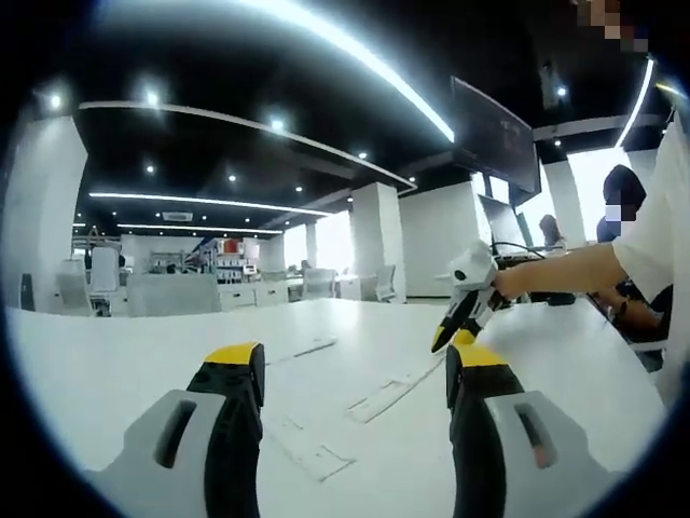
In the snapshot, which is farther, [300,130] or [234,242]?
[234,242]

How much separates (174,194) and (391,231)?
494.2 cm

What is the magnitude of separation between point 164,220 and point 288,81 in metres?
5.005

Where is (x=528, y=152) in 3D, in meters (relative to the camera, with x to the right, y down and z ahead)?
(0.895, -0.500, 0.811)

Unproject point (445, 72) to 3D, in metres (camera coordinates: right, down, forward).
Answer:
(1.078, -2.053, 1.850)

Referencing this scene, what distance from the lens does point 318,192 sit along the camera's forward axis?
509.4cm

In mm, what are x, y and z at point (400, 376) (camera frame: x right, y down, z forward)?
(71, 181, 292)

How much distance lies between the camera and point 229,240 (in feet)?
17.053

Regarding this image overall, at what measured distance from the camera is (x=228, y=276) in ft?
15.926

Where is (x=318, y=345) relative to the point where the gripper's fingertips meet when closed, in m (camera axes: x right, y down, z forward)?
(-0.069, 0.150, 0.329)

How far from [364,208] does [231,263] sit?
3444 millimetres

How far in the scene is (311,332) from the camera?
558mm

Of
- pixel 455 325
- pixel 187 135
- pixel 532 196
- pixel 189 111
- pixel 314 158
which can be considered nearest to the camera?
pixel 455 325

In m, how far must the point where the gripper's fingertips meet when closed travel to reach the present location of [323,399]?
0.178

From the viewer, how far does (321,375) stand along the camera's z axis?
0.313 meters

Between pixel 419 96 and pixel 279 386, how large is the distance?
266.0 centimetres

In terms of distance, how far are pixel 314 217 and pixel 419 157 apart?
10.575 ft

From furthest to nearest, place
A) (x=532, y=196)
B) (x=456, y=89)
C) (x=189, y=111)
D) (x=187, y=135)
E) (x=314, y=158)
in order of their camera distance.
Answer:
1. (x=314, y=158)
2. (x=187, y=135)
3. (x=189, y=111)
4. (x=532, y=196)
5. (x=456, y=89)

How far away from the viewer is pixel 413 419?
0.183 metres

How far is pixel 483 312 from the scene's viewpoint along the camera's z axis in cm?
30.5

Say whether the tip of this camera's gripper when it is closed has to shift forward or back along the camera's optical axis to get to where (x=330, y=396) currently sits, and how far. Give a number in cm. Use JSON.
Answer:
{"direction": "forward", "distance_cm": 12.2}

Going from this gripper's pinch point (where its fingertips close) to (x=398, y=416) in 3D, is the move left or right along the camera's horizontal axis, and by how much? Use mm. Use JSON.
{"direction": "right", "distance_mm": 52}

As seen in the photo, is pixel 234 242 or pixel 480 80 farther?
pixel 234 242

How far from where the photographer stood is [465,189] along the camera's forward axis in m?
4.475

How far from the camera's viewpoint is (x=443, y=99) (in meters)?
2.302

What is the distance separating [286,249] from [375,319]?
537.1 cm

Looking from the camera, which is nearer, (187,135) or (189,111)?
(189,111)
